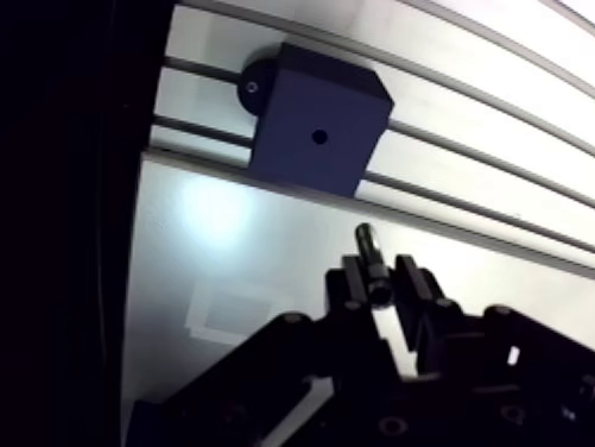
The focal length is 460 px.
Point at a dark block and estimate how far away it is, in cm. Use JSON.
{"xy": [323, 121], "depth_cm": 27.9}
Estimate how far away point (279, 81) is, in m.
0.263
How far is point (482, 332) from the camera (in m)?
0.115
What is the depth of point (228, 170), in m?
0.370
